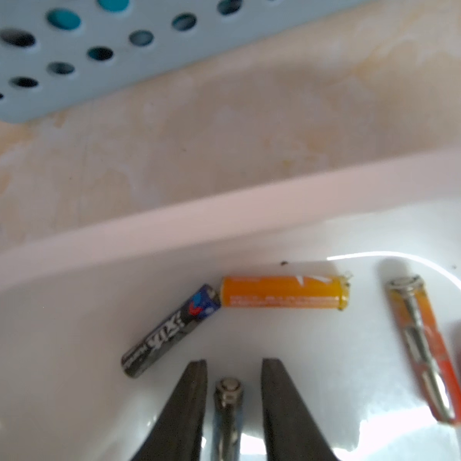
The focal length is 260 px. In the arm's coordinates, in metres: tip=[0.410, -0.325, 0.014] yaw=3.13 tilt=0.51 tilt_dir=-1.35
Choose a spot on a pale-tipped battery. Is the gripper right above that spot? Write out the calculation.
Pale-tipped battery: pixel (198, 308)
Where the gripper would land: (233, 367)
Offset right in the image ≈ -0.012 m
Offset up in the image ≈ 0.022 m
Image right, in the arm's axes = (cos(yaw), sin(yaw)) = (cos(3.13), sin(3.13)) = (-1.000, 0.012)
Image up, in the arm's axes = (-sin(yaw), cos(yaw)) = (-0.012, -1.000)
Move = offset right * image right + offset up * image up = -0.012 * (-1.000, 0.012) + 0.022 * (-0.012, -1.000) = (0.012, -0.022) m
Target = tip + move = (0.410, -0.325) + (0.012, -0.022) = (0.422, -0.347) m
Length of the move = sqrt(0.012^2 + (-0.022)^2) = 0.025 m
Lined up (within 0.02 m)? 0.025 >= 0.02, so no
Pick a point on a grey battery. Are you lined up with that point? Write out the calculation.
Grey battery: pixel (229, 388)
Where the gripper would land: (233, 367)
Offset right in the image ≈ -0.001 m
Offset up in the image ≈ -0.005 m
Image right, in the arm's axes = (cos(yaw), sin(yaw)) = (cos(3.13), sin(3.13)) = (-1.000, 0.012)
Image up, in the arm's axes = (-sin(yaw), cos(yaw)) = (-0.012, -1.000)
Move = offset right * image right + offset up * image up = -0.001 * (-1.000, 0.012) + (-0.005) * (-0.012, -1.000) = (0.001, 0.005) m
Target = tip + move = (0.410, -0.325) + (0.001, 0.005) = (0.411, -0.320) m
Length of the move = sqrt(0.001^2 + 0.005^2) = 0.005 m
Lined up (within 0.02 m)? 0.005 < 0.02, so yes
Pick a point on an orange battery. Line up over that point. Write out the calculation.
Orange battery: pixel (303, 292)
Where the gripper would land: (233, 367)
Offset right in the image ≈ 0.025 m
Offset up in the image ≈ 0.029 m
Image right, in the arm's axes = (cos(yaw), sin(yaw)) = (cos(3.13), sin(3.13)) = (-1.000, 0.012)
Image up, in the arm's axes = (-sin(yaw), cos(yaw)) = (-0.012, -1.000)
Move = offset right * image right + offset up * image up = 0.025 * (-1.000, 0.012) + 0.029 * (-0.012, -1.000) = (-0.025, -0.029) m
Target = tip + move = (0.410, -0.325) + (-0.025, -0.029) = (0.385, -0.354) m
Length of the move = sqrt((-0.025)^2 + (-0.029)^2) = 0.038 m
Lined up already (within 0.02 m)? 0.038 >= 0.02, so no
